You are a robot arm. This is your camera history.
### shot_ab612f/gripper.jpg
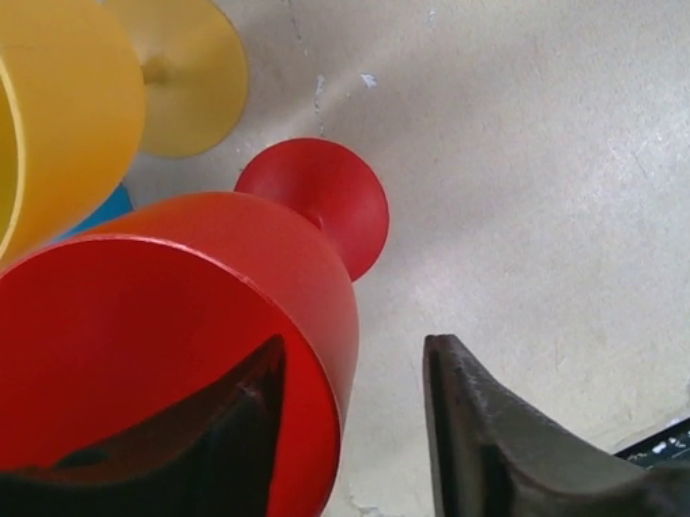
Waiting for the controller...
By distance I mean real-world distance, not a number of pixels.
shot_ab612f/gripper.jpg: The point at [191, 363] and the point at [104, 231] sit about 0.085 meters from each other.
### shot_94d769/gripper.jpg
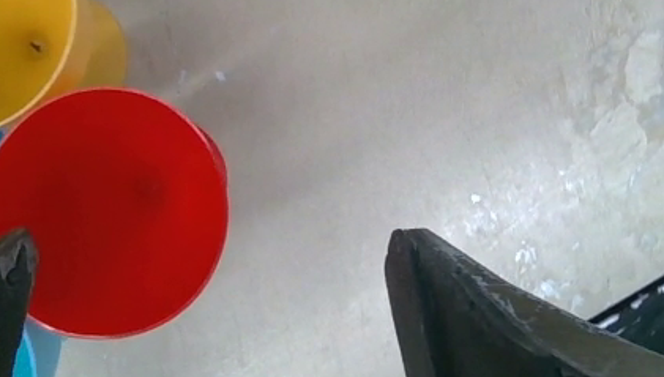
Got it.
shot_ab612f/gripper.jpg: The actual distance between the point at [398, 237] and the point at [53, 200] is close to 0.175 meters.
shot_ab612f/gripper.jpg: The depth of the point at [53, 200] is 0.124 meters.
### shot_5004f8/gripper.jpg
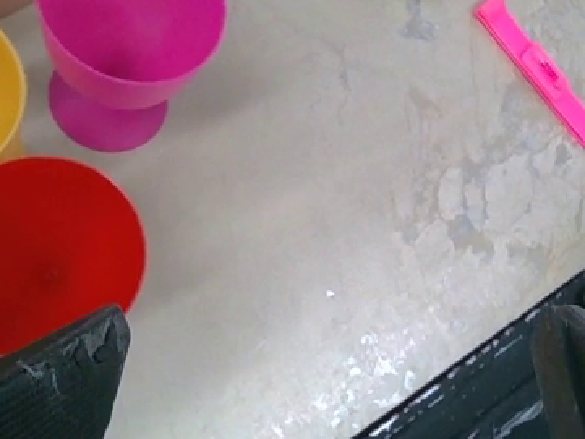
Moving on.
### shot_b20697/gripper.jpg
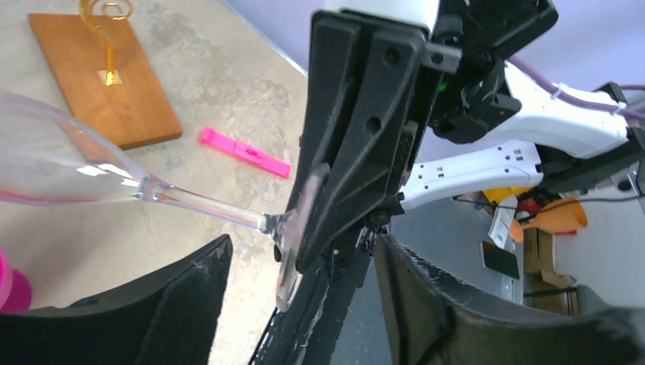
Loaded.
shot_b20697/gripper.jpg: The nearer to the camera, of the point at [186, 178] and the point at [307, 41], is the point at [186, 178].
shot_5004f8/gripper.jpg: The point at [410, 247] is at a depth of 0.532 meters.
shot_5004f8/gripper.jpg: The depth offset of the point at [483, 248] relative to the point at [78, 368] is 0.422 meters.
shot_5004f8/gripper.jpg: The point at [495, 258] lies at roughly 0.554 meters from the camera.
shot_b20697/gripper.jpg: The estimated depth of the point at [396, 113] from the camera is 0.164 meters.
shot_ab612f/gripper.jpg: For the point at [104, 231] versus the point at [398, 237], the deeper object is the point at [398, 237].
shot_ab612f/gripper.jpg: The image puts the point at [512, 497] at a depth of 0.064 meters.
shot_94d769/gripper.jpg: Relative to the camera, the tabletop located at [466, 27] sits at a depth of 0.402 meters.
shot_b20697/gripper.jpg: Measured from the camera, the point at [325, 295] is 0.533 meters away.
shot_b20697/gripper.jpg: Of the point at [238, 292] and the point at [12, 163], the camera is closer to the point at [12, 163].
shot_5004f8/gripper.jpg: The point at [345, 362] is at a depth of 0.504 meters.
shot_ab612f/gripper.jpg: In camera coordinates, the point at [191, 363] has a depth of 0.190 meters.
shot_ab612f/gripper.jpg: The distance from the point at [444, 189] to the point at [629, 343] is 0.121 meters.
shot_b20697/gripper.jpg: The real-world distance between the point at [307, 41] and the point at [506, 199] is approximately 0.659 meters.
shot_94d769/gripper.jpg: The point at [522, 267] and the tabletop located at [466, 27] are 0.145 meters apart.
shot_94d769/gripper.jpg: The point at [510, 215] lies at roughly 0.415 meters from the camera.
